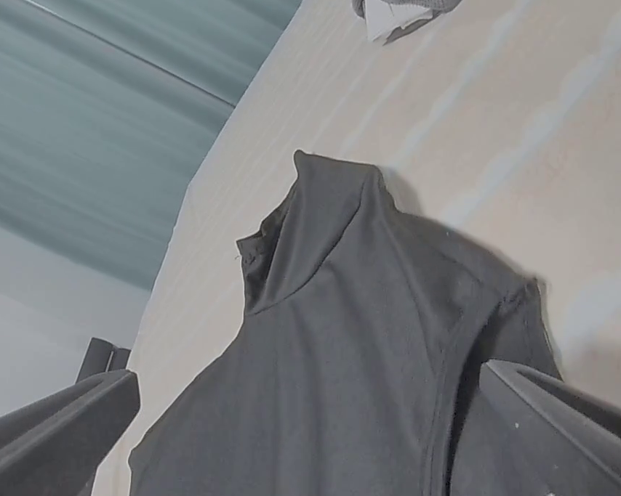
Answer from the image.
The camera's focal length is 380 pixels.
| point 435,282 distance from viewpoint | 6 inches |
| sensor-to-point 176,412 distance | 17 inches |
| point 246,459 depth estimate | 10 inches |
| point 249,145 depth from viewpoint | 28 inches |
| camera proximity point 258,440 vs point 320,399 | point 320,399 |
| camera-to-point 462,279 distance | 6 inches |
